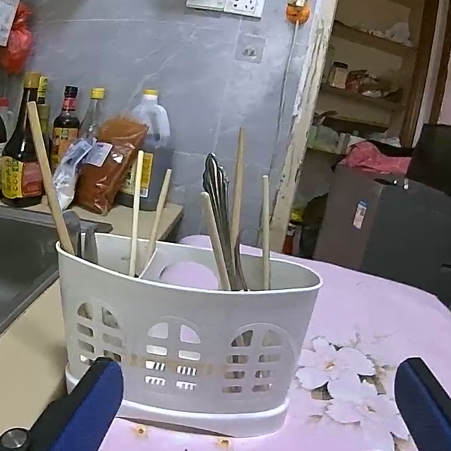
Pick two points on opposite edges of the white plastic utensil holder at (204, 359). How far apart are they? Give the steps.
True span ≈ 13.7 cm
Opposite edges: (166, 424), (192, 246)
Span in the image = √((192 − 166)² + (424 − 246)²) = 180 px
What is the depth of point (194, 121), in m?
0.77
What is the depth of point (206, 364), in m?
0.24
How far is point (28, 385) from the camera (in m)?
0.25
